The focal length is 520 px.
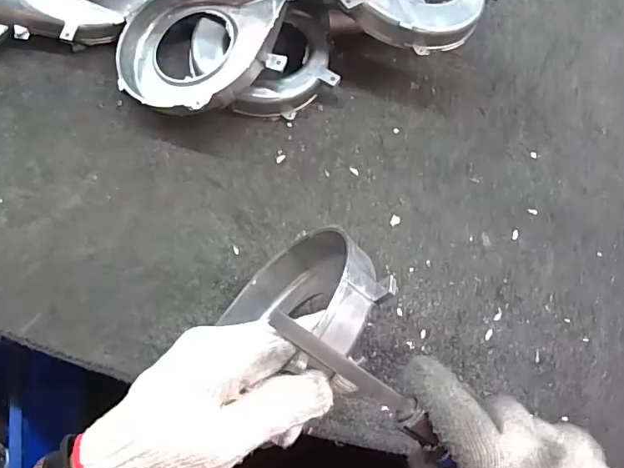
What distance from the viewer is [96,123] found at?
1.503 ft

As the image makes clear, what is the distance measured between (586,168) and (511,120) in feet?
0.342

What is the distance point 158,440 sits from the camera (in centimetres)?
23.4

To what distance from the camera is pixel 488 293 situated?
46.1 centimetres

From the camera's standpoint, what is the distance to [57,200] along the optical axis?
430 millimetres

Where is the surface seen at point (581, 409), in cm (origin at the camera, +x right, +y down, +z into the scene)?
(26.8, 17.3, 43.9)

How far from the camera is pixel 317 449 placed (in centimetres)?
65.6

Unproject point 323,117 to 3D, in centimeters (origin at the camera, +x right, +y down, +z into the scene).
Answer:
(1.1, -11.3, 49.2)

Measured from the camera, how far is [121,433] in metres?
0.245

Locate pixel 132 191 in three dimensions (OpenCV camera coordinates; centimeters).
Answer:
(-16.0, -3.8, 44.0)

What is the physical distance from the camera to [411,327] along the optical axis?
1.446ft

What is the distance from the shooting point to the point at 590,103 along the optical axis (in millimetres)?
551

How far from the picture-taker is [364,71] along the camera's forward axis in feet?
1.699
